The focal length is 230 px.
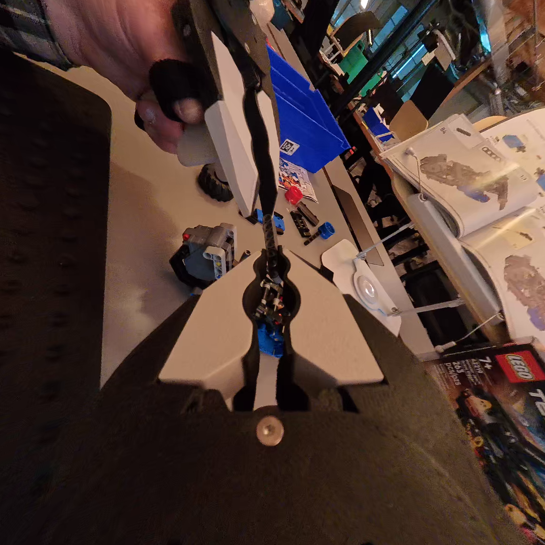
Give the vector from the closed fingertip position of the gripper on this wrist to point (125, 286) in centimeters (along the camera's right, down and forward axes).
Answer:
(-13.1, 2.7, 4.9)

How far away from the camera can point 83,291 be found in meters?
0.167

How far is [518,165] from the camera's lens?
0.324 m

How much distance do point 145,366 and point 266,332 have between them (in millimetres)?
180

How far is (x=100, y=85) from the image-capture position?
288mm

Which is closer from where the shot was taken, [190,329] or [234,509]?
[234,509]

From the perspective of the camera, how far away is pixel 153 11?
133 mm

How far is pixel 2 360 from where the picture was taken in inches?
5.01

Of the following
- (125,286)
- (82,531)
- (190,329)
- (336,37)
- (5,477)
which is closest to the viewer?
(82,531)

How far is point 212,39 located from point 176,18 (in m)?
0.019

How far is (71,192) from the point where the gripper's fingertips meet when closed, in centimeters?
18.0

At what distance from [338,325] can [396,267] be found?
294.1cm

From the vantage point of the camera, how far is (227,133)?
0.440 ft

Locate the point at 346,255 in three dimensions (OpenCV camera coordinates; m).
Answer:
(0.161, -0.038, 0.496)

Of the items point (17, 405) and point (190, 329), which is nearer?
point (190, 329)

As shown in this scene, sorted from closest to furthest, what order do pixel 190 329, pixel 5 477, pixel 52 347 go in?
pixel 190 329 < pixel 5 477 < pixel 52 347

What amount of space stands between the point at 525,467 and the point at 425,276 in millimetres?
1289

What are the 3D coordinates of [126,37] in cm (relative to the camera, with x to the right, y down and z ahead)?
(-9.3, -14.9, 14.5)

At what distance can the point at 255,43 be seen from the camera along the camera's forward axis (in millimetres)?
171

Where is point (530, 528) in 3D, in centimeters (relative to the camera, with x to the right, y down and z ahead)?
(26.4, 26.2, 23.4)

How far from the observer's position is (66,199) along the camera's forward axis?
0.185 m

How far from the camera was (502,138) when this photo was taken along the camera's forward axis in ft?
1.198

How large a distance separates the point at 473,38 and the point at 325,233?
790.5cm

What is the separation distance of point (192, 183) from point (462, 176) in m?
0.388

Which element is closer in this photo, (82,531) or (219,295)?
(82,531)

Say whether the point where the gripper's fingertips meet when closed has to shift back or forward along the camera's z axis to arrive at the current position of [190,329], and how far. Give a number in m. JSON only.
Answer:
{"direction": "back", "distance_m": 0.074}

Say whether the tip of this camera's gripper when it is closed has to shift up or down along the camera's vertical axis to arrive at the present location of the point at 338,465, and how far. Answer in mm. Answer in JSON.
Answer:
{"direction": "down", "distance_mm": 52}
